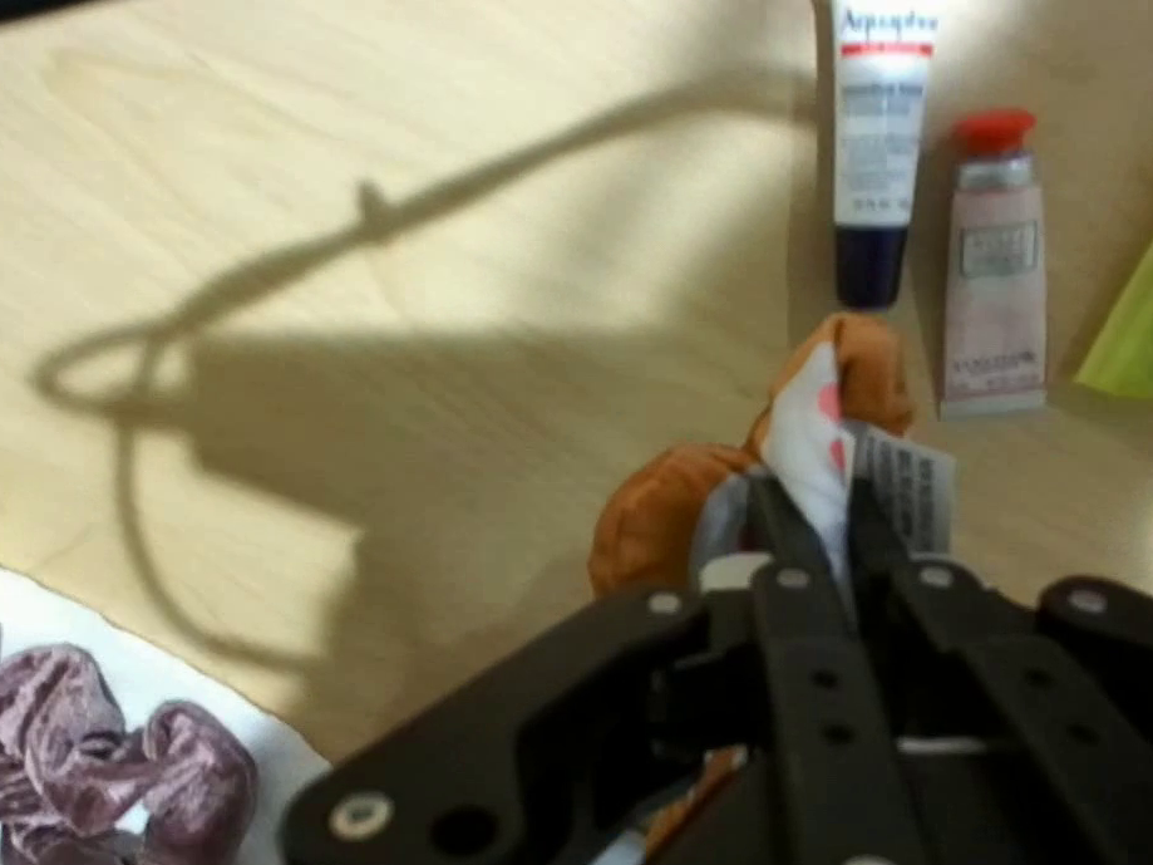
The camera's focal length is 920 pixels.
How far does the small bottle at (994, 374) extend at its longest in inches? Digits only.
3.0
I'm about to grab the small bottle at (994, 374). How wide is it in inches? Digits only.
0.9
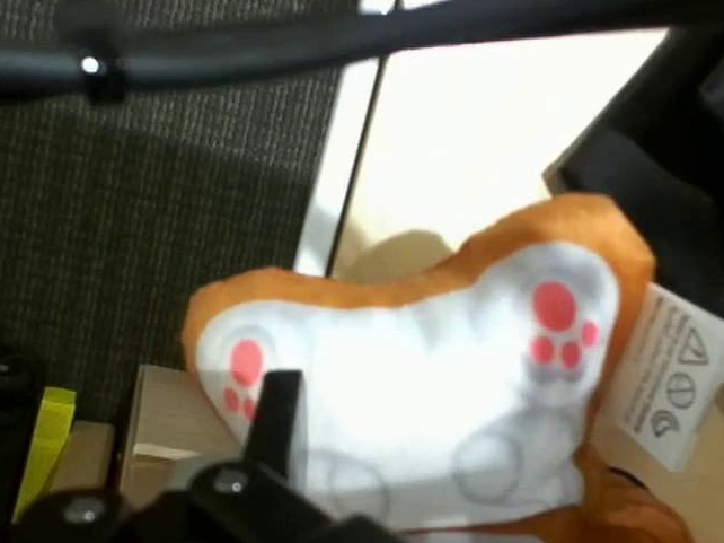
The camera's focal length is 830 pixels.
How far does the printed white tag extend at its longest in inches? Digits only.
1.2
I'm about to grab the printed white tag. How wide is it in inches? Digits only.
0.8
